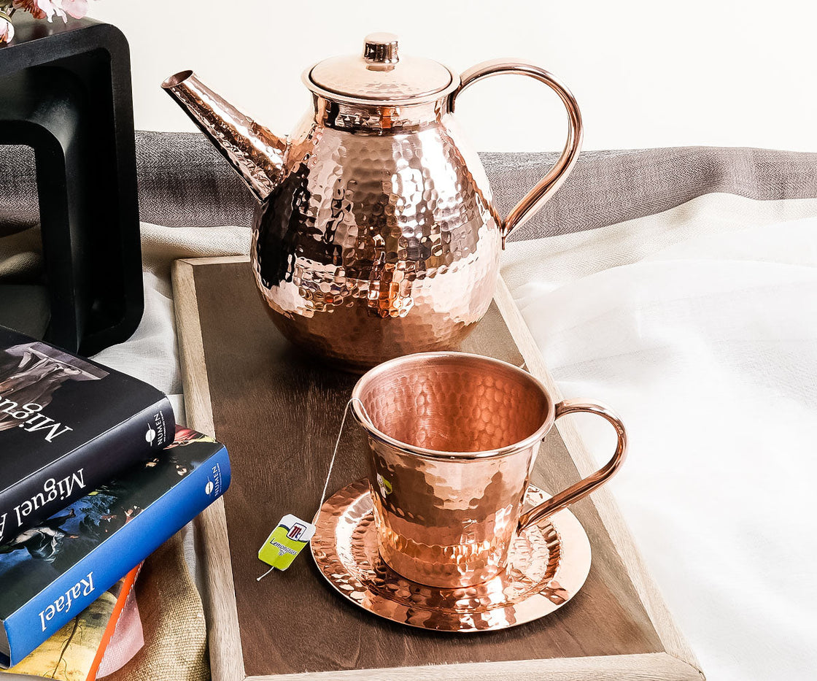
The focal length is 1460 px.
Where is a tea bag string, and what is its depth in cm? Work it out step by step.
Pixel: (331, 460)
Edges: (259, 580), (360, 402)
Size in the image = √((360 − 259)² + (580 − 402)²) = 205 px
Physical size ≈ 11.4 cm
Distance = focal length × physical size ÷ size in the image = 1460 × 11.4 ÷ 205 = 81.2 cm
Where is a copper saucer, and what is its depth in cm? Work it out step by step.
Pixel: (451, 608)
Edges: (314, 557), (583, 581)
Size in the image = √((583 − 314)² + (581 − 557)²) = 270 px
Physical size ≈ 13.4 cm
Distance = focal length × physical size ÷ size in the image = 1460 × 13.4 ÷ 270 = 72.5 cm
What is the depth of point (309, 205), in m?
0.819
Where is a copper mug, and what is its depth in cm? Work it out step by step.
Pixel: (460, 460)
Edges: (440, 585), (477, 355)
Size in the image = √((477 − 440)² + (585 − 355)²) = 233 px
Physical size ≈ 11.3 cm
Distance = focal length × physical size ÷ size in the image = 1460 × 11.3 ÷ 233 = 70.8 cm
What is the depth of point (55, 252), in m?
0.906
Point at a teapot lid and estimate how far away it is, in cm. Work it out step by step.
Pixel: (381, 75)
Edges: (304, 74), (457, 77)
Size in the image = √((457 − 304)² + (77 − 74)²) = 153 px
Physical size ≈ 8.6 cm
Distance = focal length × physical size ÷ size in the image = 1460 × 8.6 ÷ 153 = 82.1 cm
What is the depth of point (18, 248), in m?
1.012
